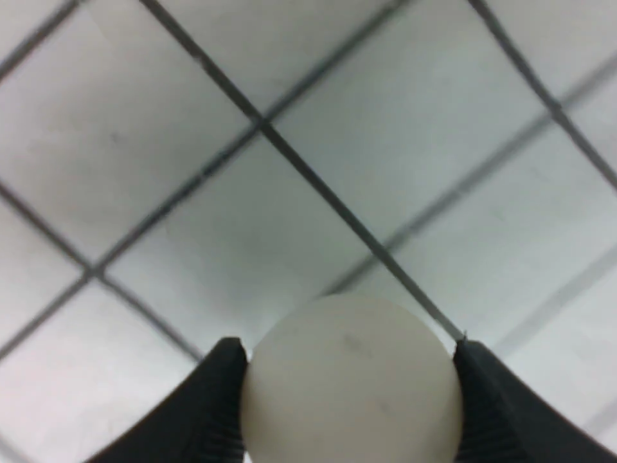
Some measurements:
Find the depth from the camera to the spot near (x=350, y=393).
Approximately 91 mm.
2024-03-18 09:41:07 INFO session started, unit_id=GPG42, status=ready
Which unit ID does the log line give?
The log line gives the unit ID as GPG42.
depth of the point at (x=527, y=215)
Approximately 123 mm.
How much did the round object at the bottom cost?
I can't tell the price of the round object from a photo.
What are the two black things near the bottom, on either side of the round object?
Gripper fingers
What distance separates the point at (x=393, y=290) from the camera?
Approximately 126 mm.
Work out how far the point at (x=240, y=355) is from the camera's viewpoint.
Approximately 107 mm.
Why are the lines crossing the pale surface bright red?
The lines aren't bright red; they are dark grey.
